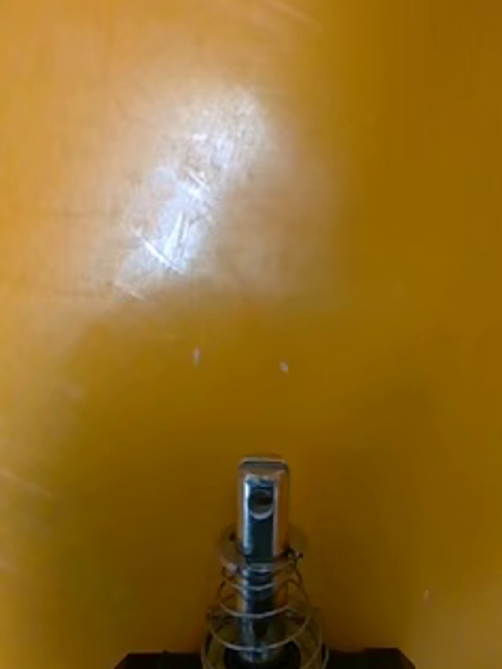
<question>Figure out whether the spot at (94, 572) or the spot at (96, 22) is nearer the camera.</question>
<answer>The spot at (96, 22)</answer>
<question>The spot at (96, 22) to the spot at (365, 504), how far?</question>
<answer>60 mm</answer>
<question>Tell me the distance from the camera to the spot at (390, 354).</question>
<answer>90 mm</answer>
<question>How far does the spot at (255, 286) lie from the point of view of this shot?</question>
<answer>89 mm</answer>
